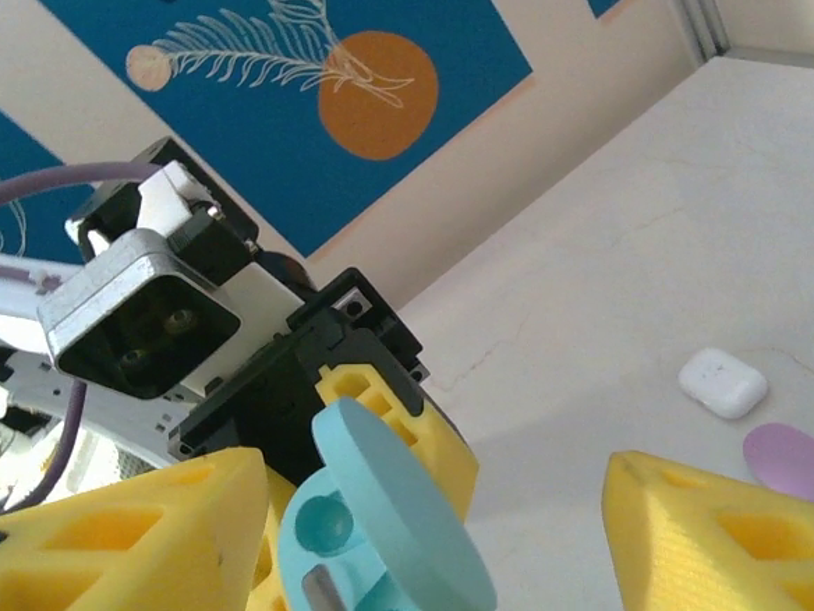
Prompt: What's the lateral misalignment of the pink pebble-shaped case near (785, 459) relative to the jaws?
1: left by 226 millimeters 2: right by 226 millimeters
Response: 2: right by 226 millimeters

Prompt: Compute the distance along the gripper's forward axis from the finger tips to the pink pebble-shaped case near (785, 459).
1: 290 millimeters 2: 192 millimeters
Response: 2: 192 millimeters

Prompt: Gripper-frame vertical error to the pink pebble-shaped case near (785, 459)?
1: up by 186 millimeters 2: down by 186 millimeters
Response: 2: down by 186 millimeters

